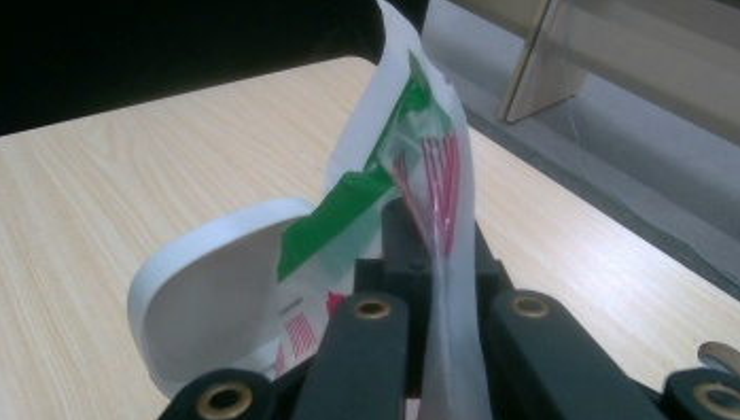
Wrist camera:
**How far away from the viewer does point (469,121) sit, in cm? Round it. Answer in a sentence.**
The depth is 189 cm.

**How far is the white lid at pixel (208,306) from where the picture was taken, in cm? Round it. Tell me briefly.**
Estimated at 15 cm.

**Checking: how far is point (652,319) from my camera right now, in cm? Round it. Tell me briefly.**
38 cm or so.

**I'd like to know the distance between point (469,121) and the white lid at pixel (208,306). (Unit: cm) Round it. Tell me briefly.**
Around 184 cm, point to point.

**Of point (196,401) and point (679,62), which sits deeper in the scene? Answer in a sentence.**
Point (679,62) lies farther out.

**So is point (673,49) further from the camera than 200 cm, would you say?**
no

